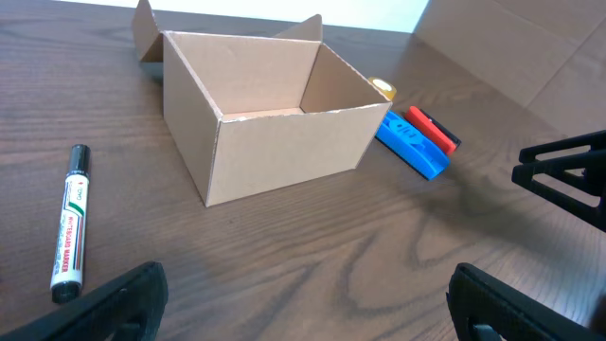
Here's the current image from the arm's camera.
Can you confirm the blue case at [401, 136] lies to the right of the end effector?
A. No B. Yes
B
Tell me the along-axis distance from the gripper's tips to the blue case at [401, 136].
A. 0.498 m B. 0.738 m C. 1.092 m D. 0.337 m
D
